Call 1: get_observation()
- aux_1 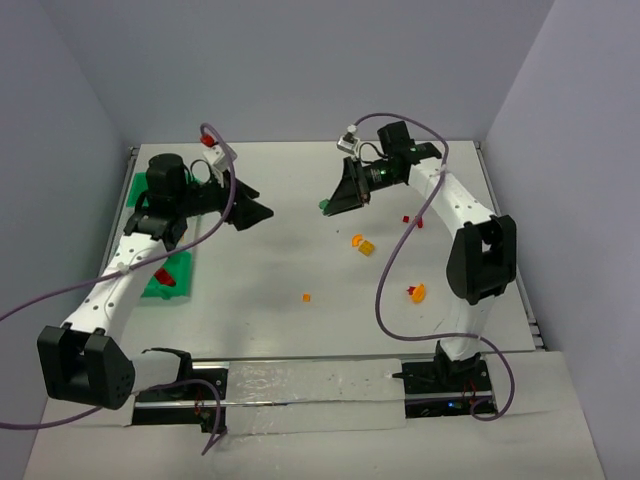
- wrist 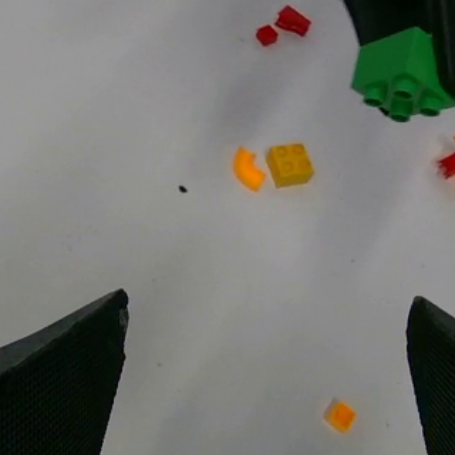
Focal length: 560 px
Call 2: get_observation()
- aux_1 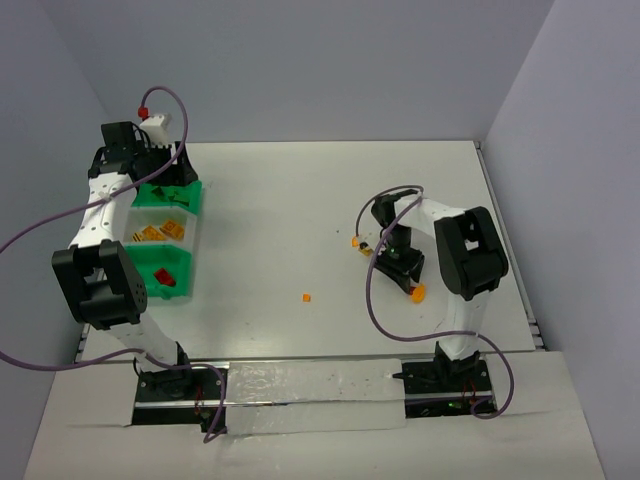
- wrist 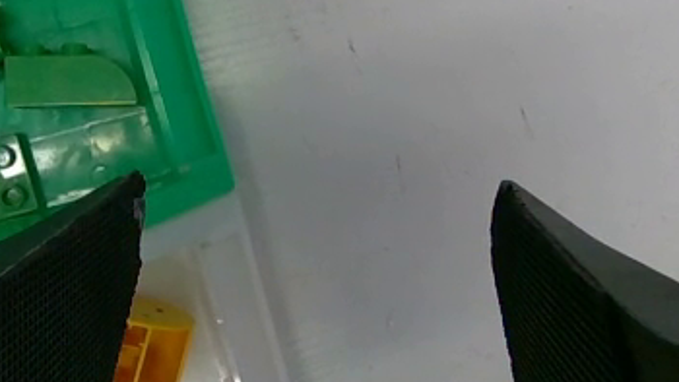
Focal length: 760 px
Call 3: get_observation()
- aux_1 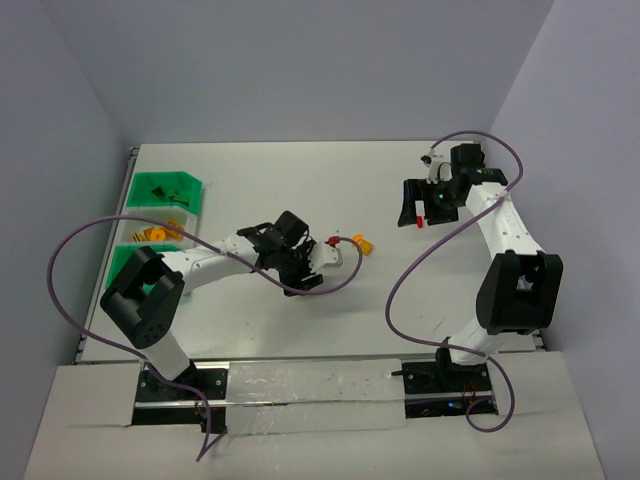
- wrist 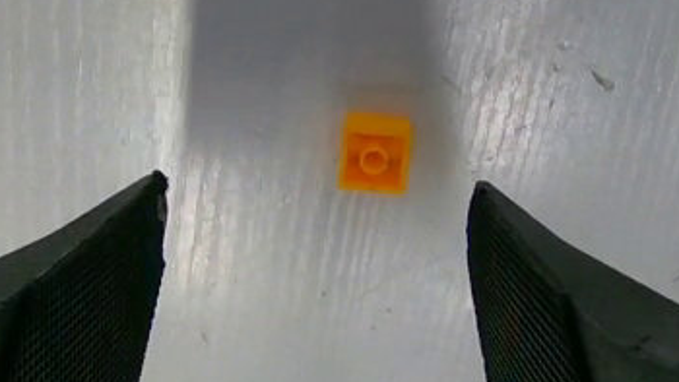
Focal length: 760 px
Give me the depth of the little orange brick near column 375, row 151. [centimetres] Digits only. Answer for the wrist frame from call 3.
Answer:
17.9
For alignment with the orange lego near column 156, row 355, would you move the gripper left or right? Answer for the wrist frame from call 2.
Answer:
left
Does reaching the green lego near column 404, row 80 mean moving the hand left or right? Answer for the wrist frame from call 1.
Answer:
right
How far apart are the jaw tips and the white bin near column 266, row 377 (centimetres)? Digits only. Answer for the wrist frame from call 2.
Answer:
16.9
